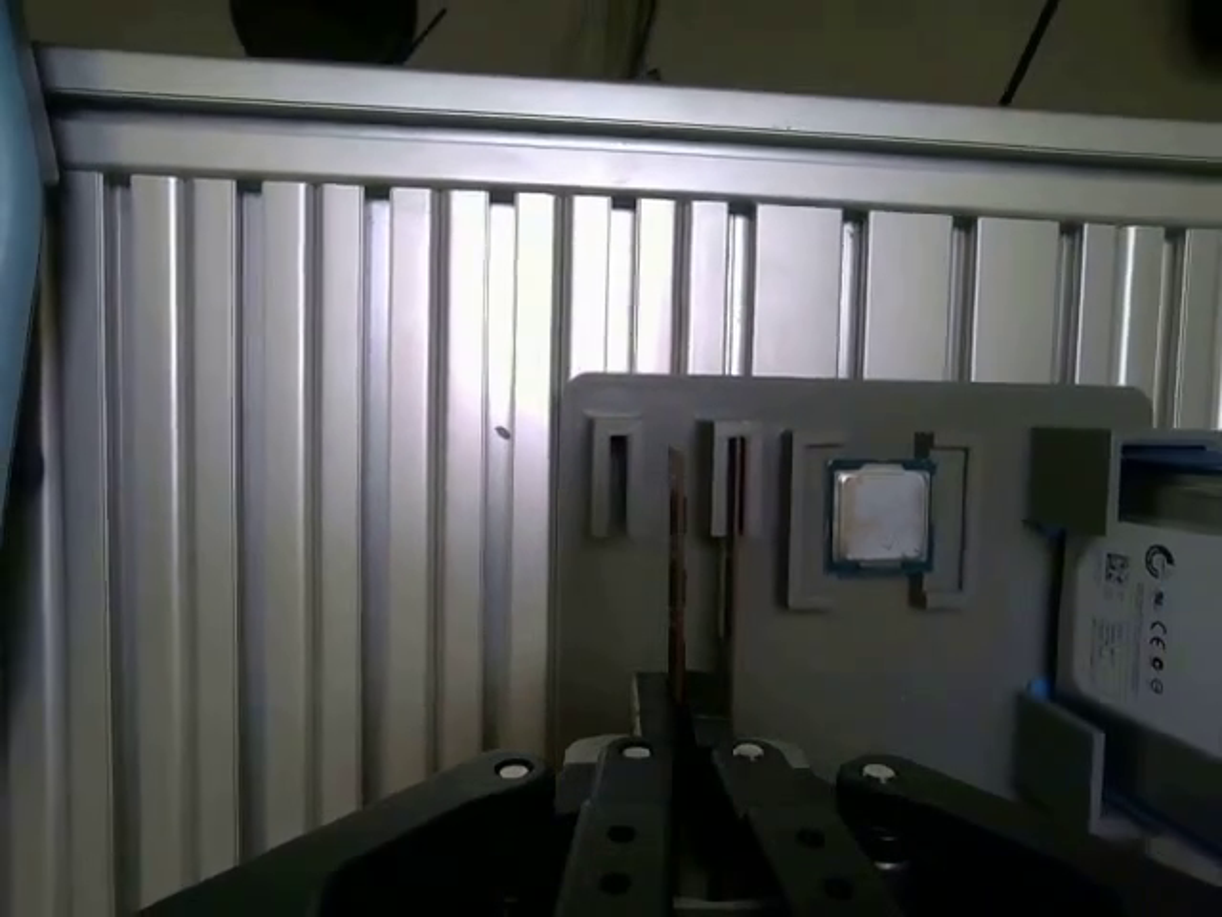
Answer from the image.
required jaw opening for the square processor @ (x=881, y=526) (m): 0.03
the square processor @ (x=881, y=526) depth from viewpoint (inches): 10
